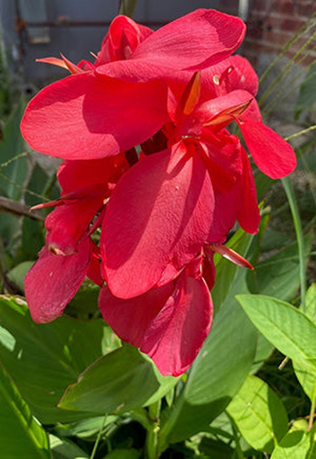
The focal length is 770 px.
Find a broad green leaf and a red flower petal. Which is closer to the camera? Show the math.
Broad green leaf: pixel (212, 374), depth ≈ 58.6 cm
Red flower petal: pixel (156, 219), depth ≈ 39.4 cm
Depths: 39.4 < 58.6
Closer: red flower petal
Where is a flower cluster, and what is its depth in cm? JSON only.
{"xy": [152, 178], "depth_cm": 40.0}
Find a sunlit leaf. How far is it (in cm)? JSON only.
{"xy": [116, 384], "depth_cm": 48.9}
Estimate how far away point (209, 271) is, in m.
0.447
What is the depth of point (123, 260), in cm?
39.5
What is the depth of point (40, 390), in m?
0.539
